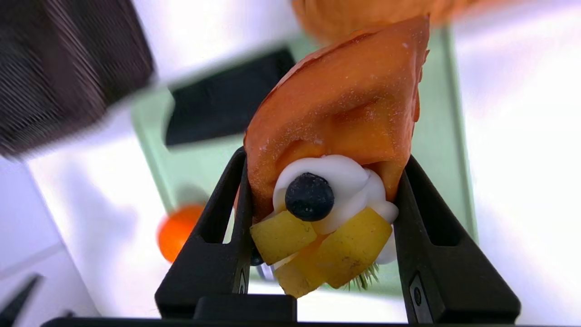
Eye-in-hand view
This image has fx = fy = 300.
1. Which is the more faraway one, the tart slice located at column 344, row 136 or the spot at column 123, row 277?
The spot at column 123, row 277.
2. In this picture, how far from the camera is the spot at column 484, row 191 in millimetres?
237 mm.
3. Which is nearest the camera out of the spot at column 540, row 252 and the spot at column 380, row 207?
The spot at column 380, row 207.
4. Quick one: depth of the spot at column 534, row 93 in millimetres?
204 mm.
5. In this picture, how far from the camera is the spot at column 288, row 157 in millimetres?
99 mm.
